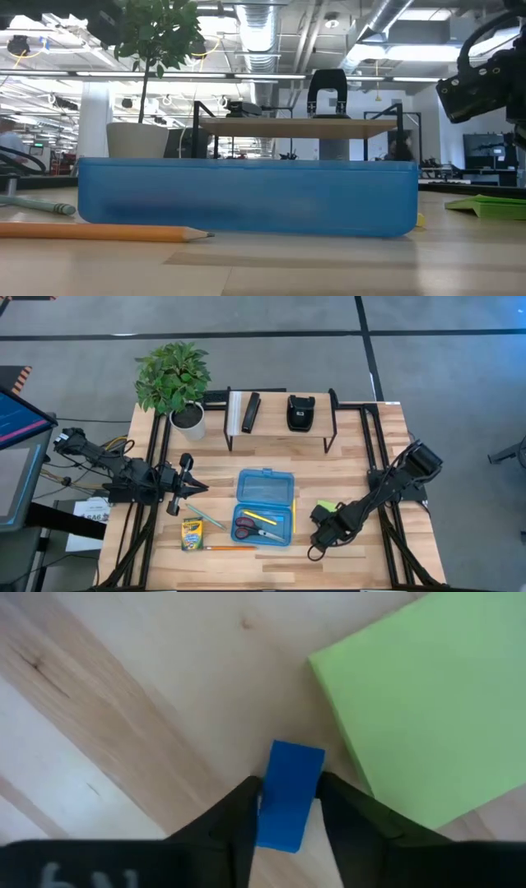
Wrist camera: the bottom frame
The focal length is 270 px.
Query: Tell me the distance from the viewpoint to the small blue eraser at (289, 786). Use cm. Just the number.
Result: 9.4
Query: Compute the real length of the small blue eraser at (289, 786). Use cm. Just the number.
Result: 3.8
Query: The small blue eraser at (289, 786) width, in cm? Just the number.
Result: 1.8
